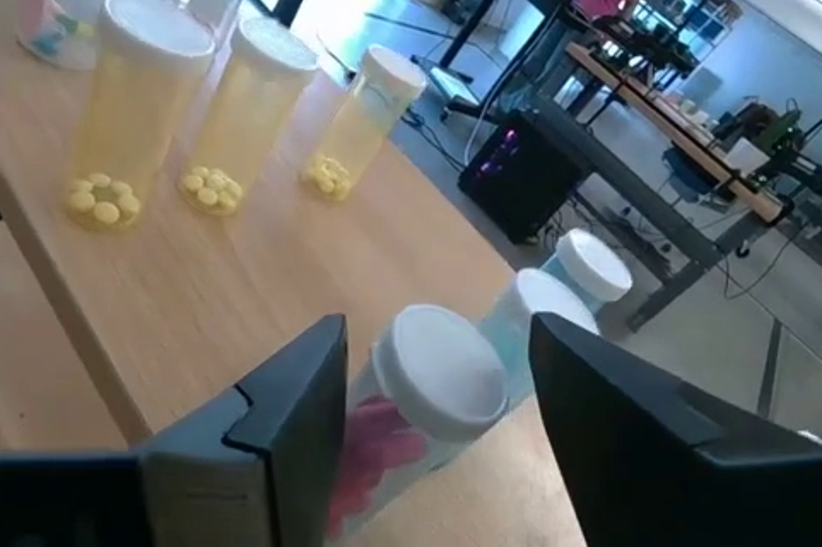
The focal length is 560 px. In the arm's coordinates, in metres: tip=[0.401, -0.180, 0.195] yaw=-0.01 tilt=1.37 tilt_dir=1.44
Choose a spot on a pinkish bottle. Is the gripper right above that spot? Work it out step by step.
Pinkish bottle: pixel (421, 394)
Spot straight below the gripper: (450, 334)
Error right in the picture ≈ -0.007 m
Error up in the picture ≈ -0.017 m
Picture right, in the arm's axes = (cos(yaw), sin(yaw)) = (cos(-0.01), sin(-0.01)) = (1.000, -0.010)
Picture up, in the arm's axes = (-sin(yaw), cos(yaw)) = (0.010, 1.000)
Move = error right × picture right + error up × picture up = -0.007 × (1.000, -0.010) + (-0.017) × (0.010, 1.000) = (-0.007, -0.017) m
Goal = tip + move = (0.401, -0.180) + (-0.007, -0.017) = (0.394, -0.197) m
Distance to move = √((-0.007)² + (-0.017)²) = 0.018 m
Lined up (within 0.02 m)? 0.018 < 0.02, so yes
